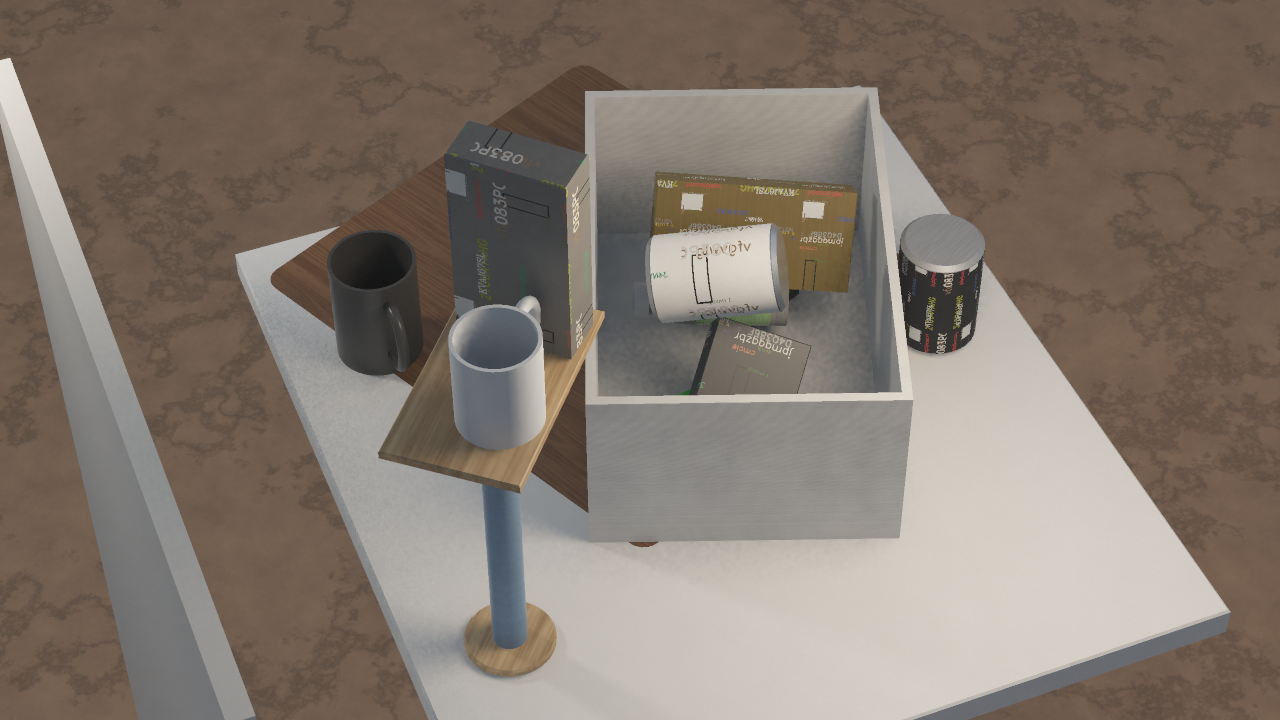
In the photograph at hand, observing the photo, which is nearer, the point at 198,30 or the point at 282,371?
the point at 282,371

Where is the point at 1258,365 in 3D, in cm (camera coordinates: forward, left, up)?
(361.5, -82.4, -0.7)

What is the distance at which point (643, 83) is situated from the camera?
4.019 m

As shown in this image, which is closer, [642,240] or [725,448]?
[725,448]

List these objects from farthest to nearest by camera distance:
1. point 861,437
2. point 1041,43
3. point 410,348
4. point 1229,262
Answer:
point 1041,43
point 1229,262
point 410,348
point 861,437

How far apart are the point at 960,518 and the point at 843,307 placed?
263mm

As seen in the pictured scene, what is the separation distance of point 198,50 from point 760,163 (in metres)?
1.808

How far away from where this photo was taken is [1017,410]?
2375 millimetres

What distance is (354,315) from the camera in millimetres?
2356

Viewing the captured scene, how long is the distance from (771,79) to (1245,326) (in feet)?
2.653

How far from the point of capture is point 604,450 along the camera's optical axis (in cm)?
218.9

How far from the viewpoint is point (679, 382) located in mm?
2395

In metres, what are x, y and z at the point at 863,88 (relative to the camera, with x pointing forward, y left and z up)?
(2.414, -0.199, 0.241)

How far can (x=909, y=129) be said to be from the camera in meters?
3.945

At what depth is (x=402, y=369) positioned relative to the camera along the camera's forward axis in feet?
7.752

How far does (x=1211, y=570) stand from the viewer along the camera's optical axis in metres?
3.372

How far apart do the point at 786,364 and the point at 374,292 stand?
36.0 centimetres
